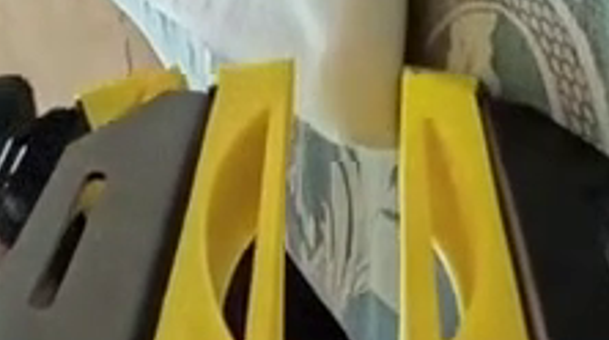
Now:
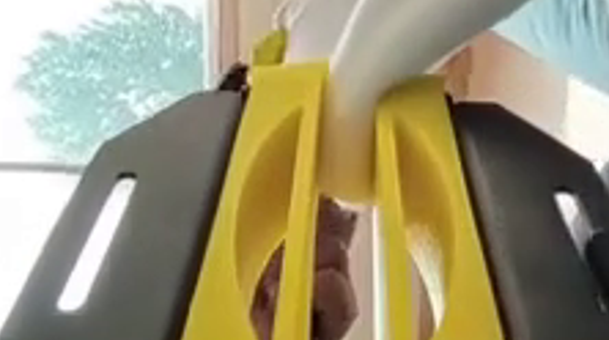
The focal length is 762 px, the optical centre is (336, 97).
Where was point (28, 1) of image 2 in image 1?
out of view
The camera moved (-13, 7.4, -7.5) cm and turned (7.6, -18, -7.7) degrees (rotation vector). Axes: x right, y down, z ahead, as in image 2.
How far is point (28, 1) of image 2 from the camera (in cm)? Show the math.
In image 1: out of view, so can't triangulate
Depth ~ 309.1 cm
